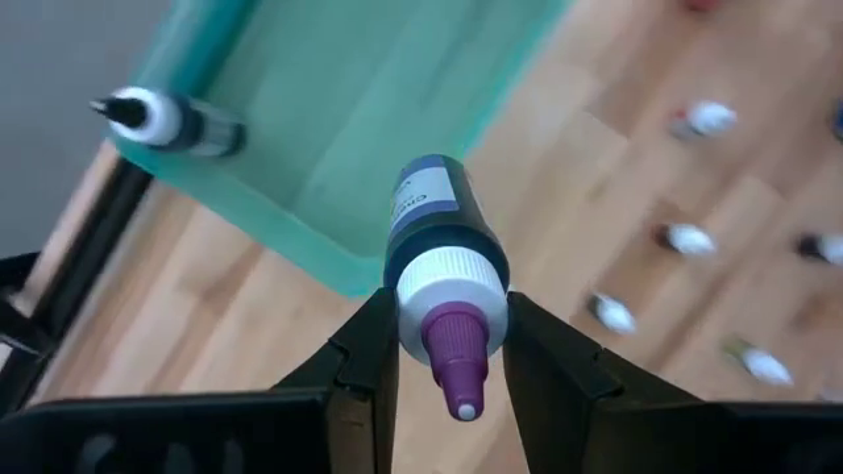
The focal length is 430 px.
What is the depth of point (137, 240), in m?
0.32
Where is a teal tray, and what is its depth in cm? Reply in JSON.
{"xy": [364, 83], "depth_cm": 30.5}
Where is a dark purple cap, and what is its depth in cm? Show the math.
Pixel: (455, 329)
Edge pixels: (455, 302), (455, 418)
Span in pixels = 418 - 302 = 116 px
Real span ~ 2.4 cm
Distance from the camera = focal length * real span / span in pixels = 430 * 2.4 / 116 = 8.9 cm
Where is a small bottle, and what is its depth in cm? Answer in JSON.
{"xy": [167, 123], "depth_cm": 22.2}
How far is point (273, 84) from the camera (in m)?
0.30
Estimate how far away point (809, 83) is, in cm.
30.5
